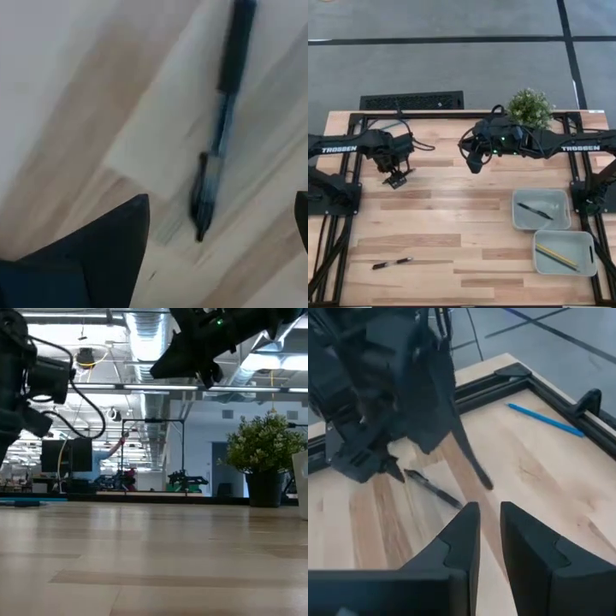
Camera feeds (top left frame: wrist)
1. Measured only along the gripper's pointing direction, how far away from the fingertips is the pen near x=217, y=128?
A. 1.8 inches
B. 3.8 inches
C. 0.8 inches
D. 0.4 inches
A. 1.8 inches
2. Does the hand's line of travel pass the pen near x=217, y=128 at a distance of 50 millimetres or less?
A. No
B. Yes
B. Yes
